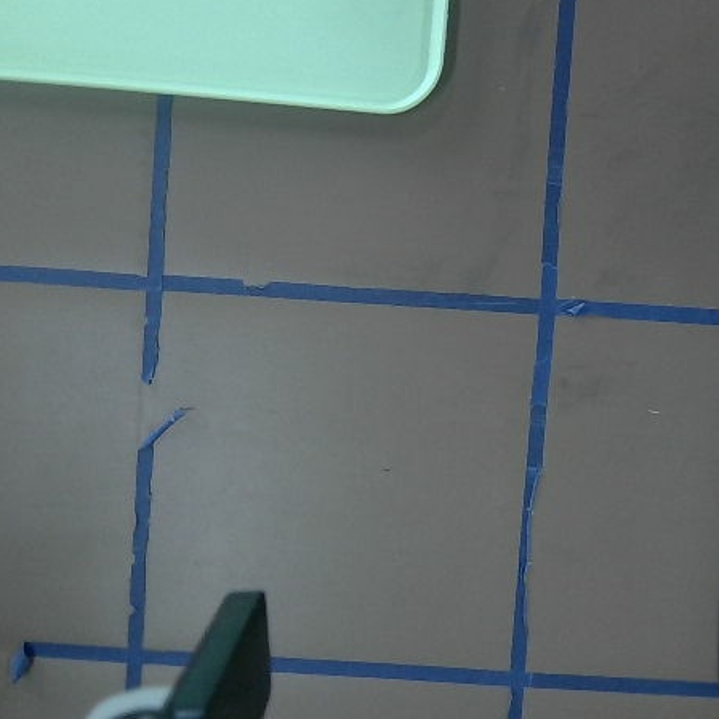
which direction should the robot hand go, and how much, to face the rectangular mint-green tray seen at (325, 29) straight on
Left: 8.1 centimeters / up: 21.3 centimeters.
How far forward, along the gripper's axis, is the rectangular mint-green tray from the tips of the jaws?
Approx. 31.4 centimeters.
